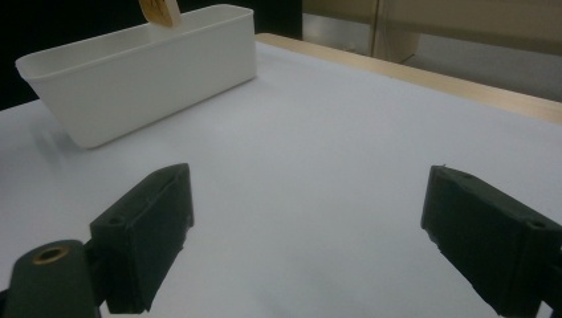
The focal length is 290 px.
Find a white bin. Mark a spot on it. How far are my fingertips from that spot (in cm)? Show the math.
Where the fingertips would meet: at (303, 176), depth: about 11.2 cm
White bin: at (112, 81), depth: about 31.3 cm
Ahead = object depth - fingertip depth = 31.3 - 11.2 = 20.1 cm
Right of the fingertips: about -19.3 cm
Down from the fingertips: about -9.1 cm
Distance = sqrt(ahead^2 + right^2 + down^2) = sqrt(20.1^2 + (-19.3)^2 + (-9.1)^2) = 29.3 cm
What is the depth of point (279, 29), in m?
1.230
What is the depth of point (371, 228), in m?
0.222
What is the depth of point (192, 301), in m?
0.191
